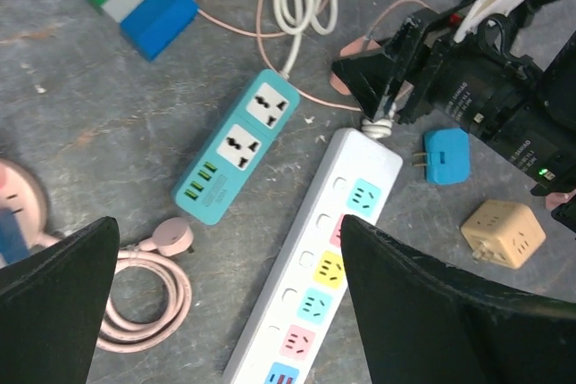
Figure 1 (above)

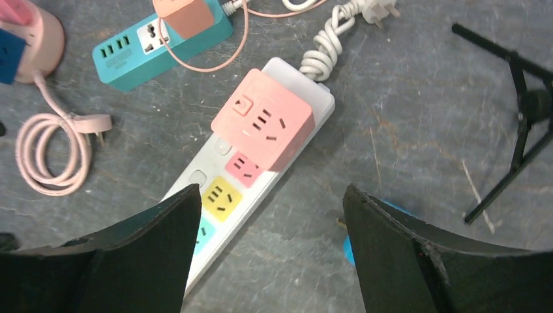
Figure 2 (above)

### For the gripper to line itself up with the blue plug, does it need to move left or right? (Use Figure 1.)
right

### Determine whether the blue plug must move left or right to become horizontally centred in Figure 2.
right

